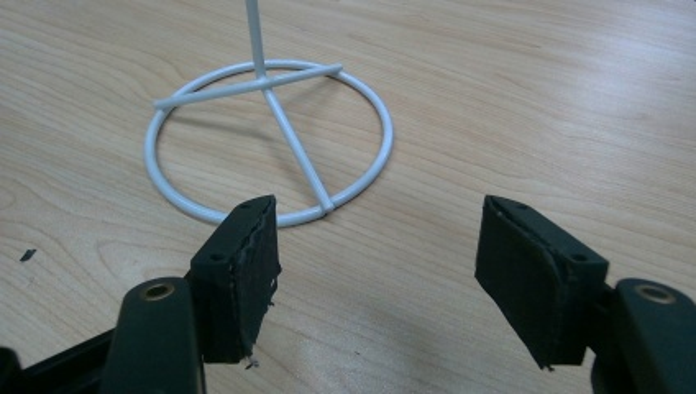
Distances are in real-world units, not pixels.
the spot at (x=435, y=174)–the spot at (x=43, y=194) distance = 7.6 inches
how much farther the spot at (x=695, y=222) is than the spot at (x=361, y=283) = 1.0 inches
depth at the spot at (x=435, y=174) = 7.4 inches
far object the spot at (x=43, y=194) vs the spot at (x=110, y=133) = The spot at (x=110, y=133)
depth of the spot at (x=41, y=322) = 5.2 inches
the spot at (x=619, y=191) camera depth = 7.3 inches
